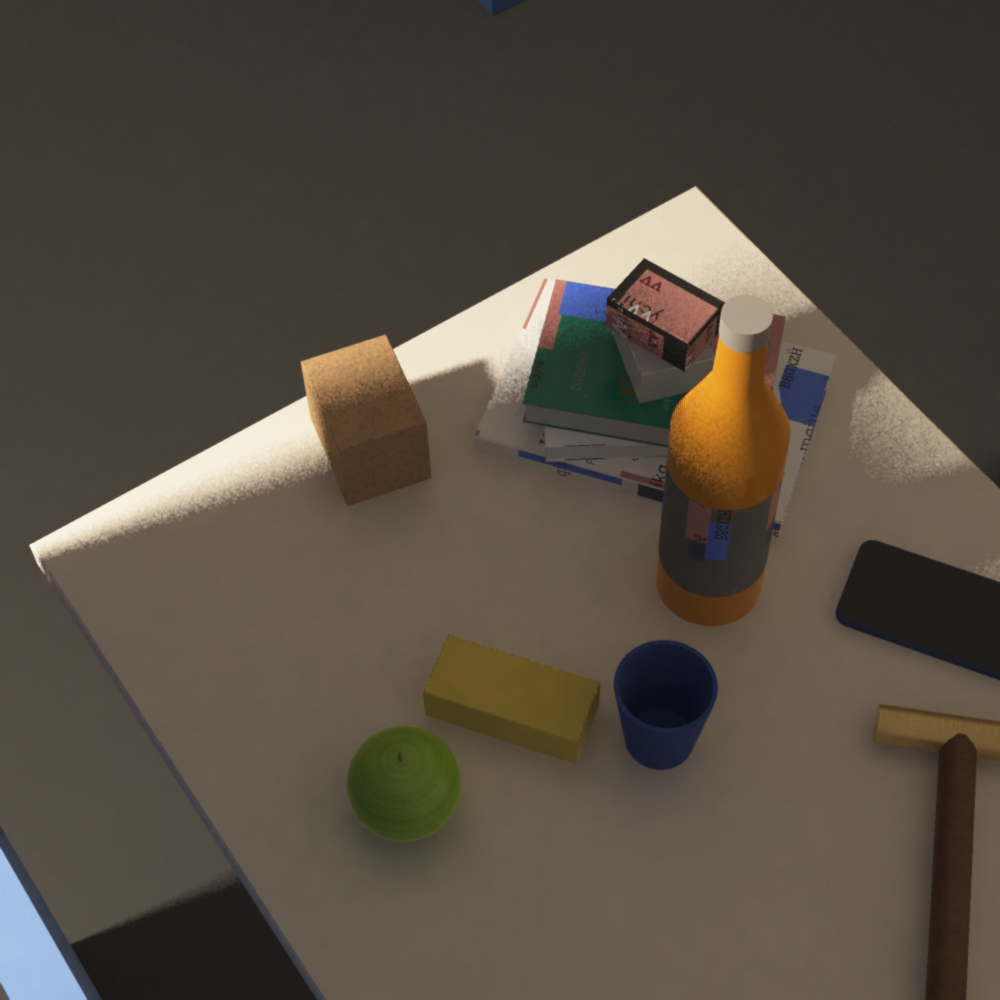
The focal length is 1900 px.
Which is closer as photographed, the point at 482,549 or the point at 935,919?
the point at 935,919

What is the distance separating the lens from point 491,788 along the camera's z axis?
50.02 inches

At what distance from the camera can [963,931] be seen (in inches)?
46.69

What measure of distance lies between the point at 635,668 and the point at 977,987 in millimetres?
293

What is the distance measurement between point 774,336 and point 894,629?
0.236m

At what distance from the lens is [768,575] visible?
4.455 ft

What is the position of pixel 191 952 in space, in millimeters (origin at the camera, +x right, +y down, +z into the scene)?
(-310, 455, 1906)

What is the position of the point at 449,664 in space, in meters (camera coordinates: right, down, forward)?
(-0.034, 0.111, 1.284)

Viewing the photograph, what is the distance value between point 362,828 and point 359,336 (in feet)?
3.804

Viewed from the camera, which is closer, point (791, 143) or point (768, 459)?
point (768, 459)

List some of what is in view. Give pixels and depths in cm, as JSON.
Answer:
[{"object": "cup", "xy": [663, 701], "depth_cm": 129.0}]

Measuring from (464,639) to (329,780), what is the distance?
0.131 meters

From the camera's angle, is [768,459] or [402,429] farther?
[402,429]

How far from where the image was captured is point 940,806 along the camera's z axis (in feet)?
4.056

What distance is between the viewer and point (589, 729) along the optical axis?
4.232 ft

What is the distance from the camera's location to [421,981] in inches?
47.18

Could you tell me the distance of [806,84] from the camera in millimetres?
2558

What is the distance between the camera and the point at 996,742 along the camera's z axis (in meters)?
1.256
